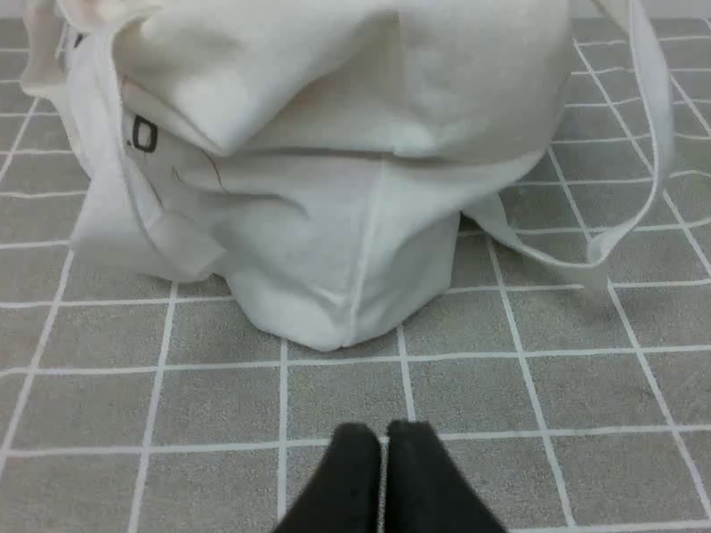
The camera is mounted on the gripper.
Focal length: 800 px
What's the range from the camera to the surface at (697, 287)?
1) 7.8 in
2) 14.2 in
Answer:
2)
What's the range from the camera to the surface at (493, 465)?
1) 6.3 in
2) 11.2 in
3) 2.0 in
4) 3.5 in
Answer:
2)
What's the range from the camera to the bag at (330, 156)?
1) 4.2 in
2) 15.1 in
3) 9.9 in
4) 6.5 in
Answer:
3)
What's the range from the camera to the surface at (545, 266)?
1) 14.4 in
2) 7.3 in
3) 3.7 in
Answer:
1)
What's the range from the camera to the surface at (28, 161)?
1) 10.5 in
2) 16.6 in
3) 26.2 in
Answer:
2)
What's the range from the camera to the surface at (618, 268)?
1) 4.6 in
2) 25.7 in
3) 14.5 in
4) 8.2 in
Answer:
3)
